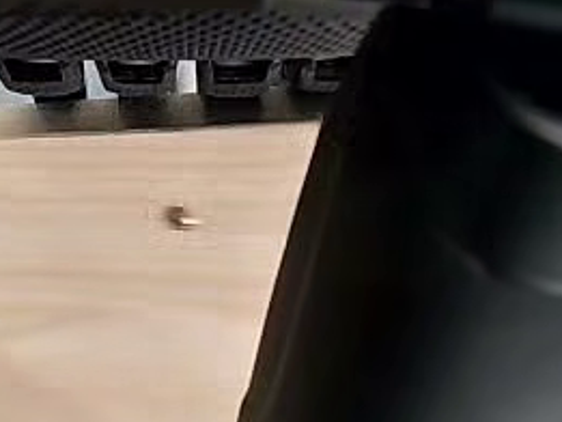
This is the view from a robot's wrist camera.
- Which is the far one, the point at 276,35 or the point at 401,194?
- The point at 276,35
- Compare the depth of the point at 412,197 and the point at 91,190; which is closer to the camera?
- The point at 412,197
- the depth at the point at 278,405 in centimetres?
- 6.0 centimeters
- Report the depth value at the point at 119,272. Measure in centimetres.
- 15.6 centimeters
